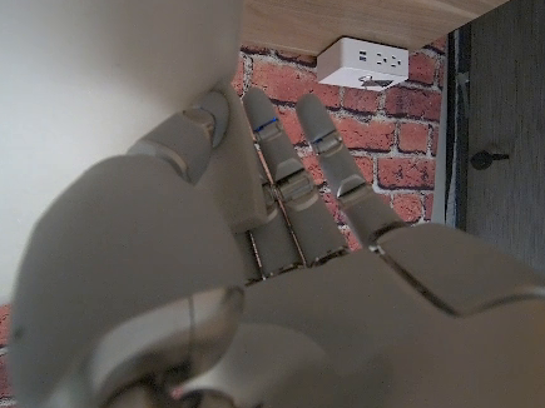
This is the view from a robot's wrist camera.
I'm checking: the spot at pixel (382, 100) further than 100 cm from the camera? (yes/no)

no

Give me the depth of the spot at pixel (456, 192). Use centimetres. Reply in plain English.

The spot at pixel (456, 192) sits about 162 cm away.

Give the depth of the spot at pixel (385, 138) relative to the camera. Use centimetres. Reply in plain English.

60 cm from the camera.

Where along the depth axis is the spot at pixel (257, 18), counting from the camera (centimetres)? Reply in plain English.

About 39 cm from the camera.

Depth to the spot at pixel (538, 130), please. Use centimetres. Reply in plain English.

129 cm from the camera.

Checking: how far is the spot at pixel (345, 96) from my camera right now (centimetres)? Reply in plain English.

Its depth is about 56 cm.

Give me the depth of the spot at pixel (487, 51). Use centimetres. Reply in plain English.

Estimated at 148 cm.

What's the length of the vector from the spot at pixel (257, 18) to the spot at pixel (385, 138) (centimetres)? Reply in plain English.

About 35 cm.

